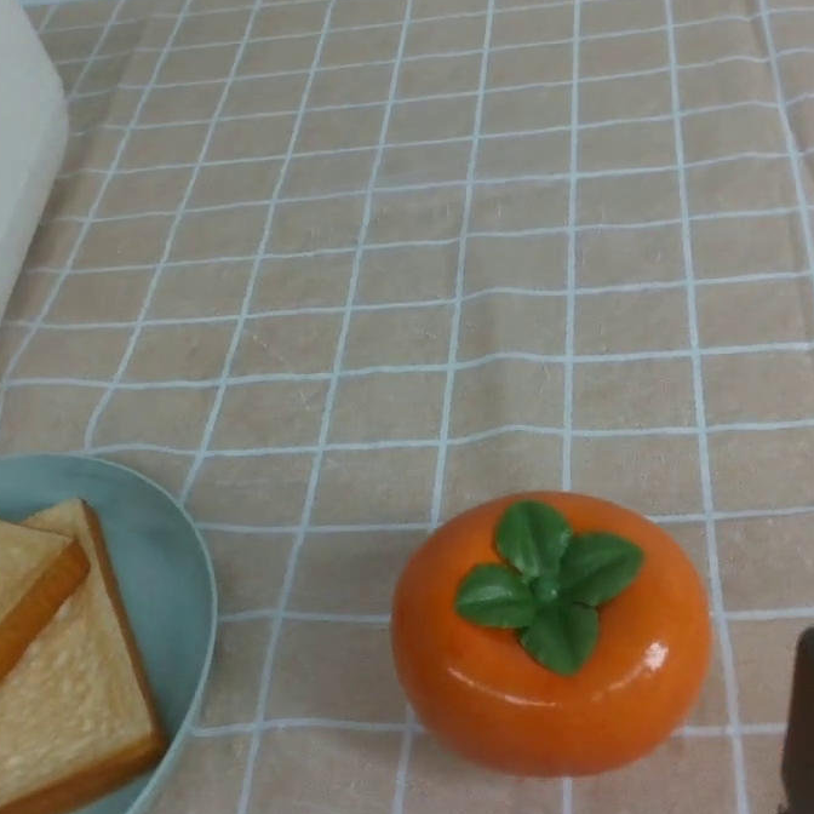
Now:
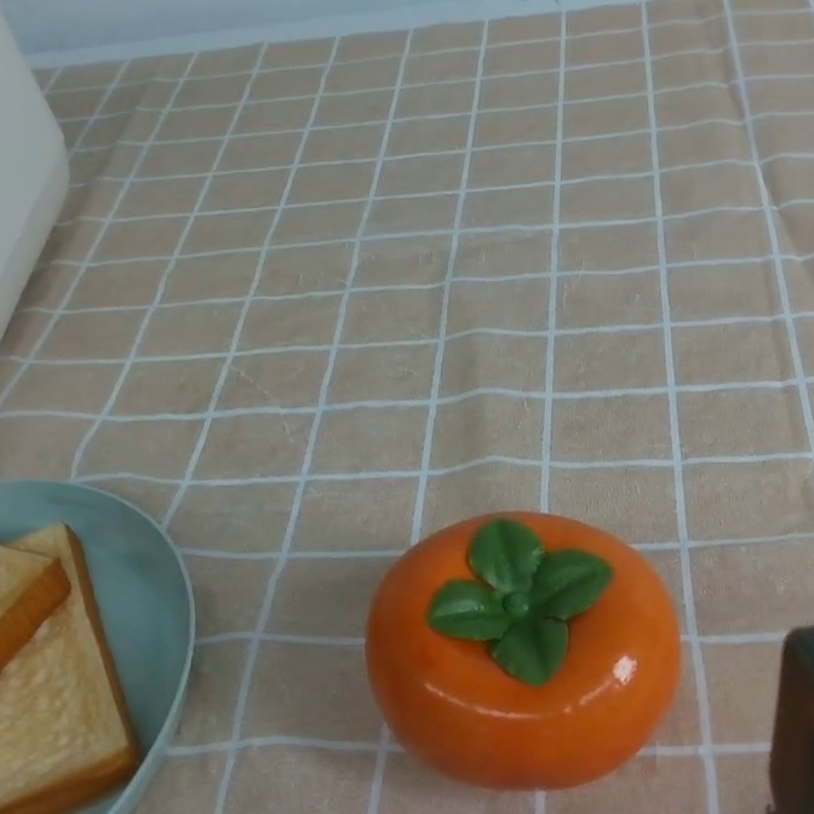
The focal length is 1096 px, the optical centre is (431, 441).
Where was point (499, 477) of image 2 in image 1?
[521, 447]
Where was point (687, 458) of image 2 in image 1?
[712, 425]
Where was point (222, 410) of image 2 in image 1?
[235, 376]
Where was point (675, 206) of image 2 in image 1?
[697, 153]
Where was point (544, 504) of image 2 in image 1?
[567, 475]
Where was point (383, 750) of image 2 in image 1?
[408, 731]
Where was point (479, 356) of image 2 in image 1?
[497, 317]
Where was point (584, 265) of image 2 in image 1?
[603, 219]
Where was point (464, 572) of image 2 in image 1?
[491, 556]
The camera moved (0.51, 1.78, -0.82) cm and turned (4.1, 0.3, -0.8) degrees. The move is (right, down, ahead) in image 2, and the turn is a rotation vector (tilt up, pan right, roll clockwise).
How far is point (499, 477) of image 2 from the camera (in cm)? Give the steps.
Same point in image 1: (521, 447)
Lens distortion: small
Without the rotation = (521, 447) rotated by (-4.1, -0.3, 0.8) degrees = (515, 527)
Disparity in y = 527 − 477 = 50 px
Pixels from centre = 527 − 441 = 86 px
Depth = (focal length × move down − pixels from centre × move ahead) ÷ disparity = (1096 × 1.78 − 86 × (-0.82)) ÷ 50 = (1950.88 − (-70.52)) ÷ 50 = 2021.4 ÷ 50 = 40.4 cm
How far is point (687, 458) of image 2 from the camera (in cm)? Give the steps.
Same point in image 1: (712, 425)
Lens distortion: small
Without the rotation = (712, 425) rotated by (-4.1, -0.3, 0.8) degrees = (706, 507)
Disparity in y = 507 − 458 = 49 px
Pixels from centre = 507 − 441 = 66 px
Depth = (focal length × move down − pixels from centre × move ahead) ÷ disparity = (1096 × 1.78 − 66 × (-0.82)) ÷ 49 = (1950.88 − (-54.12)) ÷ 49 = 2005 ÷ 49 = 40.9 cm
